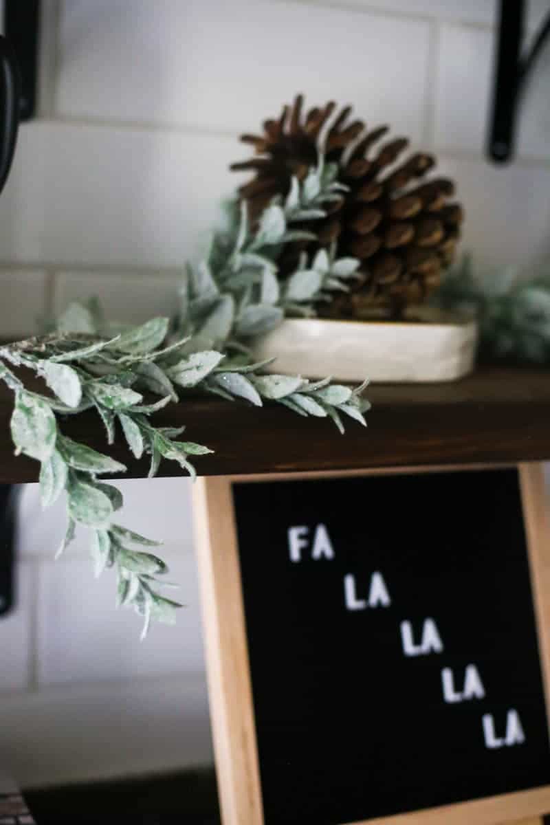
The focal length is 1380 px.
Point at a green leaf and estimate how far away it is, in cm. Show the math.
Position in the image: (33, 426)
Endpoints: (25, 392), (41, 460)
Span in pixels = √((41 - 25)² + (460 - 392)²) = 70 px
Physical span ≈ 2.9 cm
Depth = focal length × physical span / span in pixels = 1380 × 2.9 / 70 = 57.2 cm
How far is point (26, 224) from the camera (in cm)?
79.5
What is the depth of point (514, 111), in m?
0.876
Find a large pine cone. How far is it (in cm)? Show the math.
Position in the image: (369, 205)
Endpoints: (271, 119), (438, 276)
Span in pixels = √((438 - 271)² + (276 - 119)²) = 229 px
Physical span ≈ 12.1 cm
Depth = focal length × physical span / span in pixels = 1380 × 12.1 / 229 = 72.9 cm
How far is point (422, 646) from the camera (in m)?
0.736
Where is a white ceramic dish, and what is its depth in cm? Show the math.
Position in the image: (373, 348)
Endpoints: (255, 350), (474, 346)
Span in pixels = √((474 - 255)² + (350 - 346)²) = 219 px
Physical span ≈ 11.3 cm
Depth = focal length × physical span / span in pixels = 1380 × 11.3 / 219 = 71.2 cm
